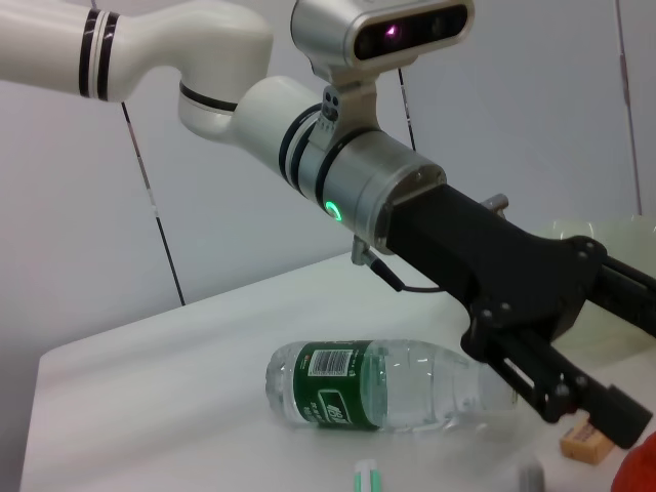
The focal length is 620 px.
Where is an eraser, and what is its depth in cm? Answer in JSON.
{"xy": [584, 445], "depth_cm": 35.7}
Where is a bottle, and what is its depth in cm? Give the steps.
Pixel: (391, 384)
Edges: (391, 340), (391, 429)
Size in the image = 429 - 340 = 89 px
Real size ≈ 6.1 cm
Depth = focal length × real size / size in the image = 620 × 6.1 / 89 = 42.5 cm
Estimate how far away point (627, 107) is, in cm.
60.6
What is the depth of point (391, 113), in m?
0.953
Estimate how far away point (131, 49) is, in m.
0.410
